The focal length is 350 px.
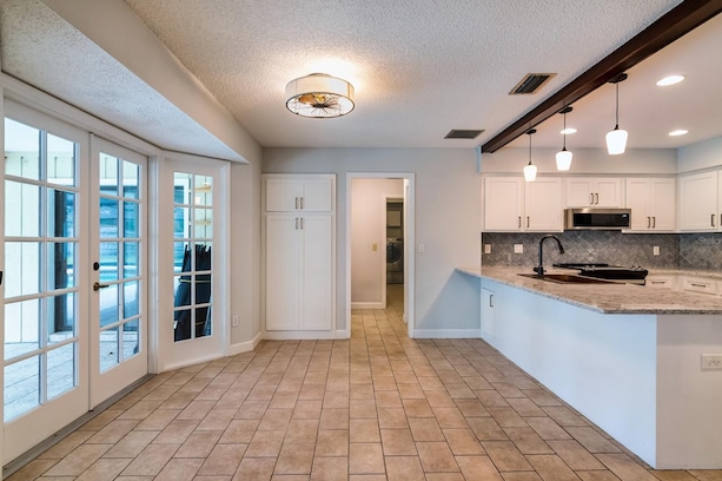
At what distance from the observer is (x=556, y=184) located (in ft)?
14.8

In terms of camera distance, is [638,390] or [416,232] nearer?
[638,390]

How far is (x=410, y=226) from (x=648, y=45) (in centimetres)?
296

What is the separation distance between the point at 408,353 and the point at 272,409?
1.79 metres

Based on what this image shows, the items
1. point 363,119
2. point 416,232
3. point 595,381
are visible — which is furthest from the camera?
point 416,232

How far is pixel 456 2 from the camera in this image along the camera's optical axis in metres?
1.73

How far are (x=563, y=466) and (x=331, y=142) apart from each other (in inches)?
145

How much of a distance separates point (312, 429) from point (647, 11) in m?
3.10

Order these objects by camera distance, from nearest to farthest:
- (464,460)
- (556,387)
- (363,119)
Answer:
1. (464,460)
2. (556,387)
3. (363,119)

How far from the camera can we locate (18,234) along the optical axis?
2.07m

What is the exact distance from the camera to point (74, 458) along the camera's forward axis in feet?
6.71

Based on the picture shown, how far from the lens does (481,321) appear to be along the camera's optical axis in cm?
453

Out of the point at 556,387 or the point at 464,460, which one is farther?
the point at 556,387

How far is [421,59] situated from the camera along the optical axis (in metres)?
2.28

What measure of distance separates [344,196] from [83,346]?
2.99 m

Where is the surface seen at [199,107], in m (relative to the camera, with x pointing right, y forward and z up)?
(-1.24, 2.68, 1.02)

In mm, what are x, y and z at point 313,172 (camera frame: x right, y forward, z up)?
(-605, 4494, 876)

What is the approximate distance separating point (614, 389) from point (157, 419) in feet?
10.2

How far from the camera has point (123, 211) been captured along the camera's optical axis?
9.78ft

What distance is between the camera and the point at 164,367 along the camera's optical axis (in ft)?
11.1

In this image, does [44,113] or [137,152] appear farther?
[137,152]

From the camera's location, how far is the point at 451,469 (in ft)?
6.30

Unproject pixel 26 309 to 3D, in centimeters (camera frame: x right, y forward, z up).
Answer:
(-201, 211, -41)
